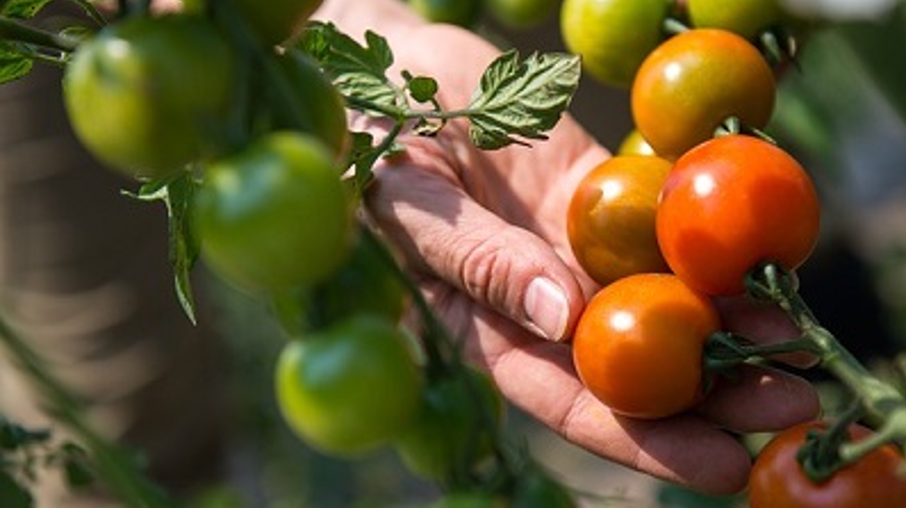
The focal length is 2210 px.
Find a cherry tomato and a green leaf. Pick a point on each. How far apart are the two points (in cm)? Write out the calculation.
Cherry tomato: pixel (151, 94), depth ≈ 45.4 cm
Green leaf: pixel (178, 233), depth ≈ 57.7 cm
Gap across the image ≈ 3.0 cm
Depth gap = 57.7 - 45.4 = 12.3 cm
Total distance = sqrt(gap across the image^2 + depth gap^2) = sqrt(3.0^2 + 12.3^2) = 12.7 cm
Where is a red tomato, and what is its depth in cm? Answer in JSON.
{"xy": [736, 212], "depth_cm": 63.5}
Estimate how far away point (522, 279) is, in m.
0.706
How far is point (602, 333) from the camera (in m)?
0.650
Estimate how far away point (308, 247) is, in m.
0.447
